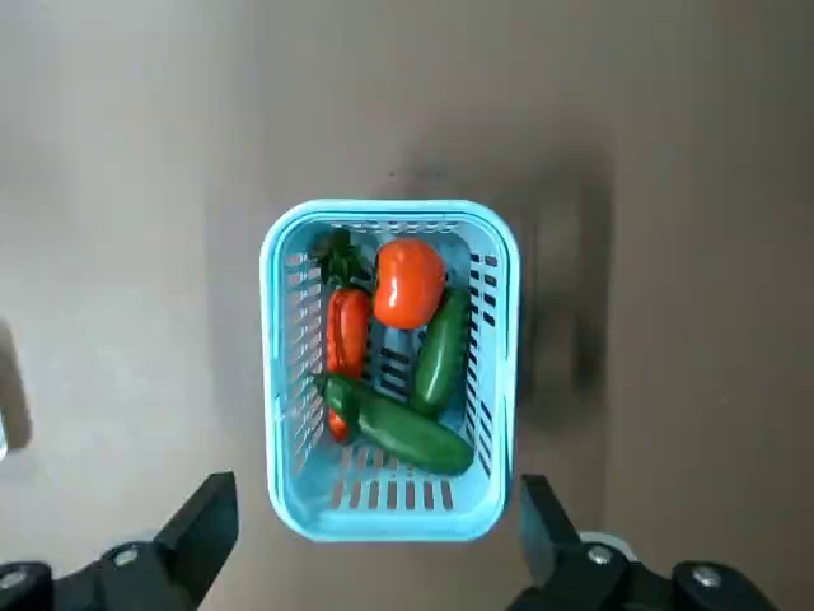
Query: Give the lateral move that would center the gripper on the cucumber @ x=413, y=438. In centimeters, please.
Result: 1.2 centimeters right
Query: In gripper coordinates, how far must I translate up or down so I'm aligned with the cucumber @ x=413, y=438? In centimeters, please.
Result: 10.7 centimeters down
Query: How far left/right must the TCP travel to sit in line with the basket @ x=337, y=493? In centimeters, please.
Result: 5.8 centimeters left
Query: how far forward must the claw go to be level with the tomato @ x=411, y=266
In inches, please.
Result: ~12.1 inches
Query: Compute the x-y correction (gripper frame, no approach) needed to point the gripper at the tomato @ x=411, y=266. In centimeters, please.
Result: 1.0 centimeters right / 5.7 centimeters up
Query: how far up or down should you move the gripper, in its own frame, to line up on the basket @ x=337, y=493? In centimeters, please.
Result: 14.9 centimeters down
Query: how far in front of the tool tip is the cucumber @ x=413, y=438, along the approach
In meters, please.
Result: ~0.306 meters
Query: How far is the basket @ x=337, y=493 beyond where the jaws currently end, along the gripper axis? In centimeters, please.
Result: ~27.9 centimeters
